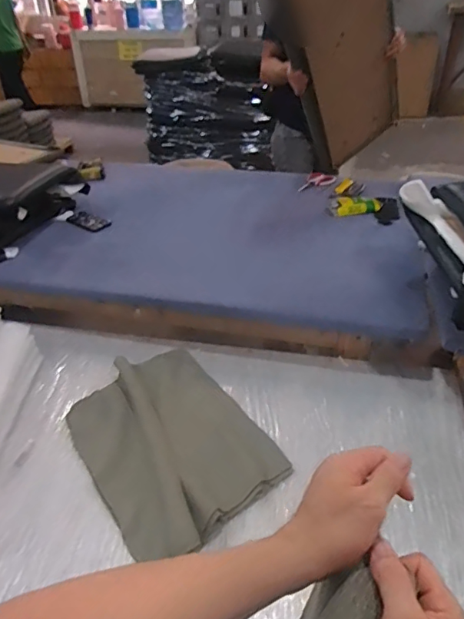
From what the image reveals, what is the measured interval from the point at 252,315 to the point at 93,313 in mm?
551

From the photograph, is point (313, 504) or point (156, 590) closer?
point (156, 590)

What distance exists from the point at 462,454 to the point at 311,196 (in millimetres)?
1068

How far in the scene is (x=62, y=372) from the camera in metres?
1.244

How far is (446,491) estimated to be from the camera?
3.065 ft

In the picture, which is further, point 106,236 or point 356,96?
point 356,96

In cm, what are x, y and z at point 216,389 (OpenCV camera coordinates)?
(-3.8, 19.4, 118.7)

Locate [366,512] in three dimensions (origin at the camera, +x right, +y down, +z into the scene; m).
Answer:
(0.110, 0.166, 0.401)

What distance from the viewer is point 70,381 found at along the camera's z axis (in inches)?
48.59

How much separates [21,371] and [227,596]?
95.4cm

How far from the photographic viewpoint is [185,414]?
1.106 metres

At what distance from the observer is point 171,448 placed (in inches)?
39.81

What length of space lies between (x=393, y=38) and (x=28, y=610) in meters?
1.931

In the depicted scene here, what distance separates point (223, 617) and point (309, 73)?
170.6 centimetres

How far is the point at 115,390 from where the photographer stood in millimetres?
1167

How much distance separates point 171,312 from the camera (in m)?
1.364

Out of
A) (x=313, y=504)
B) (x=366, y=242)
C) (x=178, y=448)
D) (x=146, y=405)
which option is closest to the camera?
(x=313, y=504)

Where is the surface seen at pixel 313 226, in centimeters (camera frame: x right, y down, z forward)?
(27.1, -27.7, 162.6)

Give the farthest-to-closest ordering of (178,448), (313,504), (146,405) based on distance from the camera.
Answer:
1. (146,405)
2. (178,448)
3. (313,504)

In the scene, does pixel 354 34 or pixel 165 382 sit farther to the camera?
pixel 354 34

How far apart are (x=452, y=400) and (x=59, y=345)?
98.5 cm

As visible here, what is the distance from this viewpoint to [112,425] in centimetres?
108.4

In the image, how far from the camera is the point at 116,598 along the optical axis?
13.40 inches
